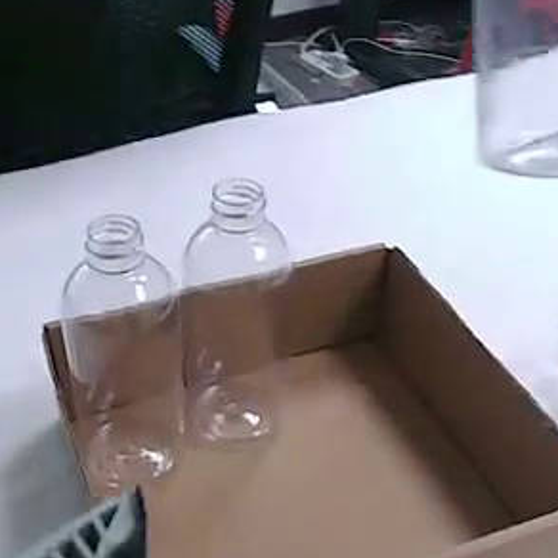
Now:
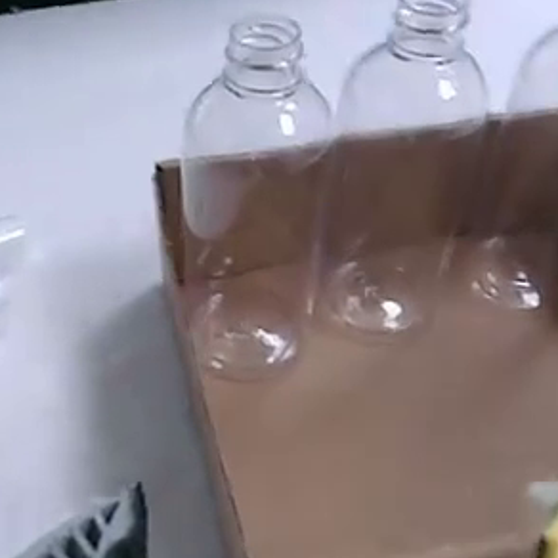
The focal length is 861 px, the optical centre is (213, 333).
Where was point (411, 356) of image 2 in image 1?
[269, 456]
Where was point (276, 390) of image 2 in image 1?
[162, 498]
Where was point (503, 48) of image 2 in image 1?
[326, 193]
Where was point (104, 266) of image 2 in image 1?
[9, 409]
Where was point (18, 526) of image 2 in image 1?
out of view
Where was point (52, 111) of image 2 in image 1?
out of view
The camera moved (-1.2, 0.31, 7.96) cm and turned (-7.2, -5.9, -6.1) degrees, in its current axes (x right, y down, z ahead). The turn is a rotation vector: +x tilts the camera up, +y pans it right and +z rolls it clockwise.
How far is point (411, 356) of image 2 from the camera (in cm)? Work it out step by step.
Same point in image 1: (269, 456)
Lens distortion: small
Corrected for the turn = (269, 456) rotated by (7.2, 5.9, 6.1) degrees = (350, 358)
Shift in x = 350 − 411 = -61 px
Pixels from centre = 350 − 213 = 137 px
Depth = (focal length × move right − pixels from centre × move ahead) ÷ shift = (861 × (-1.2) − 137 × 7.96) ÷ (-61) = (-1033.2 − 1090.52) ÷ (-61) = -2123.72 ÷ (-61) = 34.8 cm
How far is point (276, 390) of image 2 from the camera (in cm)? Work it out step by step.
Same point in image 1: (162, 498)
Lens distortion: small
Corrected for the turn = (162, 498) rotated by (7.2, 5.9, 6.1) degrees = (240, 386)
Shift in x = 240 − 276 = -36 px
Pixels from centre = 240 − 213 = 27 px
Depth = (focal length × move right − pixels from centre × move ahead) ÷ shift = (861 × (-1.2) − 27 × 7.96) ÷ (-36) = (-1033.2 − 214.92) ÷ (-36) = -1248.12 ÷ (-36) = 34.7 cm
